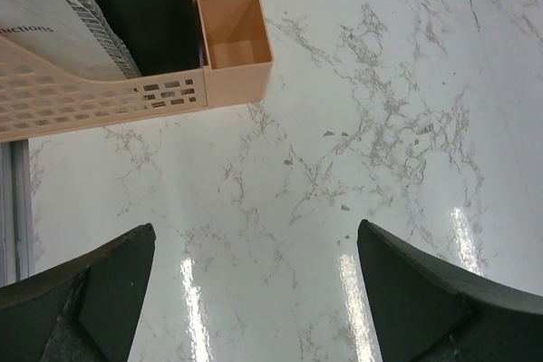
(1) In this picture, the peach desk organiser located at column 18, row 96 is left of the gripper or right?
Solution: Going by the photo, left.
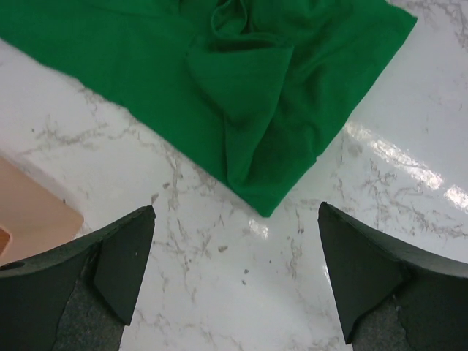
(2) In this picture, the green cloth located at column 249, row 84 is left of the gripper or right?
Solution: Going by the photo, right.
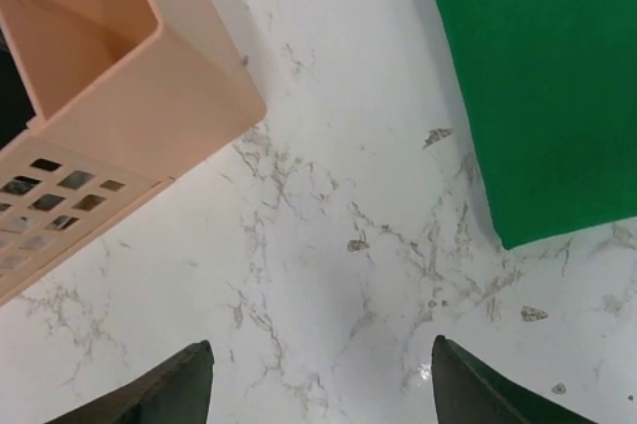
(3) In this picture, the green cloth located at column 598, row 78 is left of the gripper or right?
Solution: Going by the photo, right.
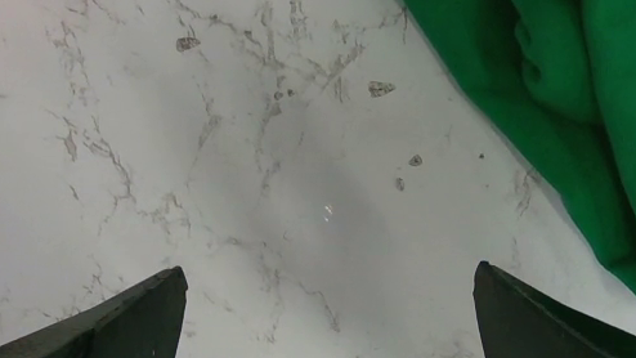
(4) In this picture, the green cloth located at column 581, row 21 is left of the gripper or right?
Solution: Going by the photo, right.
